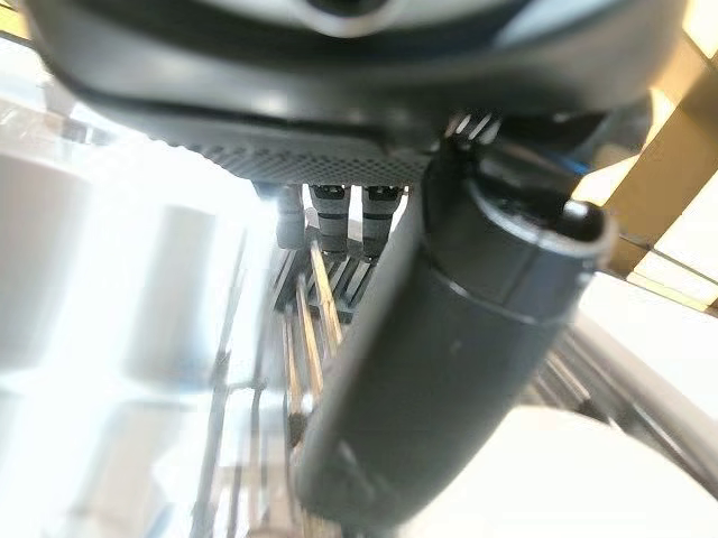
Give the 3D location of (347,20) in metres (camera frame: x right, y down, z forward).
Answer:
(-0.003, -0.030, 0.039)

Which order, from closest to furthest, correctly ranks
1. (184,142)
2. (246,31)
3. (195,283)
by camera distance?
1. (246,31)
2. (184,142)
3. (195,283)

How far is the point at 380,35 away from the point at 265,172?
4.3cm

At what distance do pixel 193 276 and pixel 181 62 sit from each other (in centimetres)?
27.9

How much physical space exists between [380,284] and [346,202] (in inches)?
3.27

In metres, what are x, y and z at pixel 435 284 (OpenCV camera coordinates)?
(0.009, 0.000, 0.051)

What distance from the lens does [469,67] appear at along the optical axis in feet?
0.138

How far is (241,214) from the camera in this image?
0.269 m

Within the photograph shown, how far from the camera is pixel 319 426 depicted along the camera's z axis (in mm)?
75

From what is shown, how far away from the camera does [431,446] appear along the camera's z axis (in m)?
0.064

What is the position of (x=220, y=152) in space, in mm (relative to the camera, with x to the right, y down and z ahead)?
(-29, -25, 64)

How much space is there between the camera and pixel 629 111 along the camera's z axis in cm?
4.8

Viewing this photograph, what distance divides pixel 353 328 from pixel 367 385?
0.011 m

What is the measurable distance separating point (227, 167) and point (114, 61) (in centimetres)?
2.9

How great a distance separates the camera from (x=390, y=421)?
6.3cm

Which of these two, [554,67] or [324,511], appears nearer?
[554,67]

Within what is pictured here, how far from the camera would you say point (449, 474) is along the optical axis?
0.068 meters

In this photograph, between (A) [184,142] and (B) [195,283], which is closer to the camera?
(A) [184,142]

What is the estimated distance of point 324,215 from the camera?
143mm

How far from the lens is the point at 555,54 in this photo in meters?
0.040

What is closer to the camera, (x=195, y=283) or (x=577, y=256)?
(x=577, y=256)

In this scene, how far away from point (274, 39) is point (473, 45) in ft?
0.077

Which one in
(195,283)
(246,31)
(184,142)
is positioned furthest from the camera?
(195,283)
